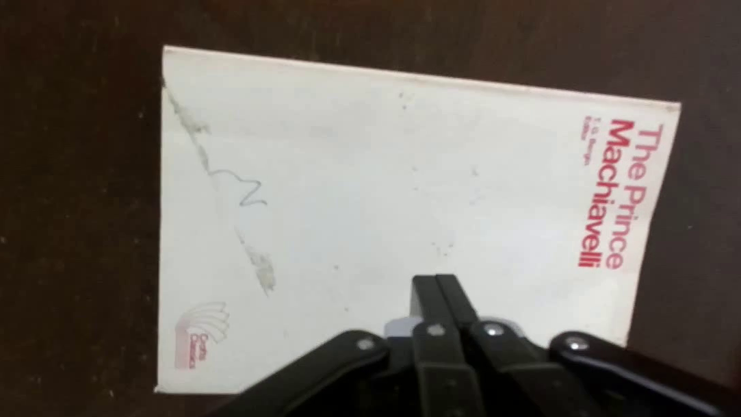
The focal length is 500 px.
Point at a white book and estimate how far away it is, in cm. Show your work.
Pixel: (357, 179)
Edges: (161, 218), (639, 271)
Span in the image = sqrt((639 - 161)^2 + (271 - 218)^2) = 481 px
True span: about 19.4 cm
Depth = focal length * true span / span in the image = 500 * 19.4 / 481 = 20.2 cm
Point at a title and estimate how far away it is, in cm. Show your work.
Pixel: (616, 199)
Edges: (600, 267), (636, 128)
Span in the image = sqrt((636 - 600)^2 + (267 - 128)^2) = 144 px
True span: about 5.7 cm
Depth = focal length * true span / span in the image = 500 * 5.7 / 144 = 19.8 cm
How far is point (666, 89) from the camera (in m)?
0.195
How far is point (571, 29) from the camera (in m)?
0.185
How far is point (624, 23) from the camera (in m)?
0.187
